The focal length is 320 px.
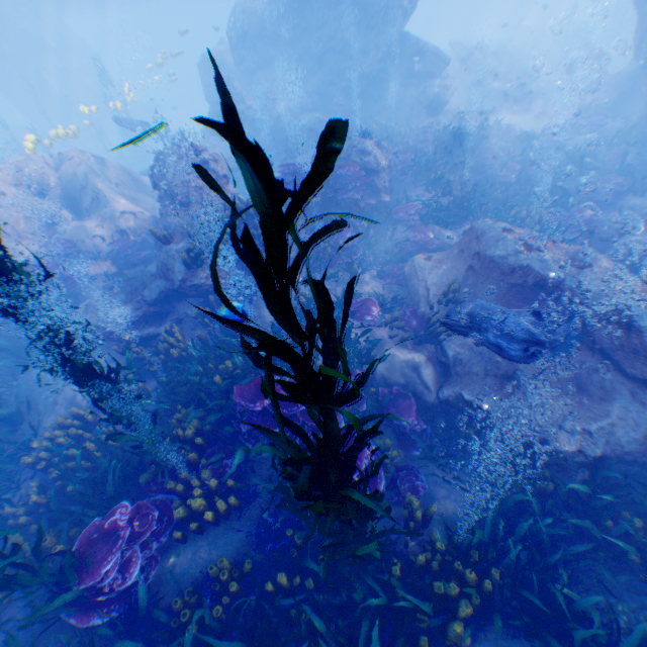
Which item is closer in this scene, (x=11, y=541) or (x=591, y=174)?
(x=11, y=541)

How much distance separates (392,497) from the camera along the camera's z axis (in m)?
6.23

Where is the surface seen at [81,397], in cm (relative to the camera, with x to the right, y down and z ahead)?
(-621, 191, 830)

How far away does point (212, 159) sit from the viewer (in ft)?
31.8

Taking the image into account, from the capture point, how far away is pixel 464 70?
30.4 m

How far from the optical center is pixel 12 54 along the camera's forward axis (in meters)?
33.6

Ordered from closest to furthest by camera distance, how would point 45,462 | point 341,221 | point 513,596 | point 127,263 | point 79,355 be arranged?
1. point 341,221
2. point 79,355
3. point 513,596
4. point 45,462
5. point 127,263

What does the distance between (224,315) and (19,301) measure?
2.66 metres

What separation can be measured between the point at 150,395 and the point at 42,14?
171 ft

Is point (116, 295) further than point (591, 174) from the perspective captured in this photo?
No

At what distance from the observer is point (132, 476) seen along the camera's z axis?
630cm

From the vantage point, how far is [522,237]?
7.73m

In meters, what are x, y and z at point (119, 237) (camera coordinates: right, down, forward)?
(-7.81, -3.31, 12.41)

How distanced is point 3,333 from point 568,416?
50.9 feet

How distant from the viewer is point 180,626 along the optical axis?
461 cm

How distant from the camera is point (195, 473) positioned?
6.17 m

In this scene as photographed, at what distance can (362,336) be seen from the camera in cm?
830

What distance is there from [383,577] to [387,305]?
689 cm

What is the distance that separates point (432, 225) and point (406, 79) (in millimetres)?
15386

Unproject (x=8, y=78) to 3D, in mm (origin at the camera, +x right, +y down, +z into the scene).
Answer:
(-36382, -28323, 37375)

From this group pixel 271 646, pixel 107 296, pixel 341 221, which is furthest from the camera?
pixel 107 296

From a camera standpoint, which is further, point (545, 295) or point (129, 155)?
point (129, 155)

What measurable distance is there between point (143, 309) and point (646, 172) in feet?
66.8
